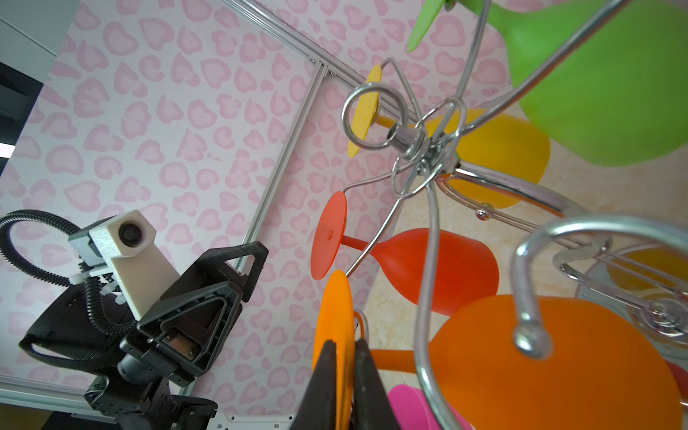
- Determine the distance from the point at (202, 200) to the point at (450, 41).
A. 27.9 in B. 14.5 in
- A. 27.9 in
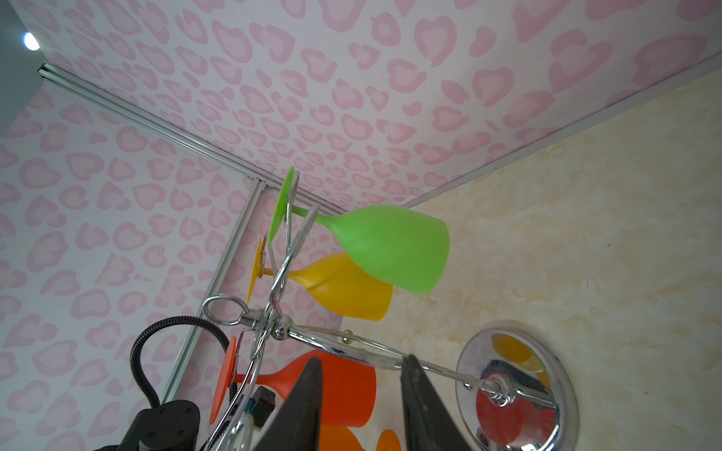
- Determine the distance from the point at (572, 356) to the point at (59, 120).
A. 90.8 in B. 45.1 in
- B. 45.1 in
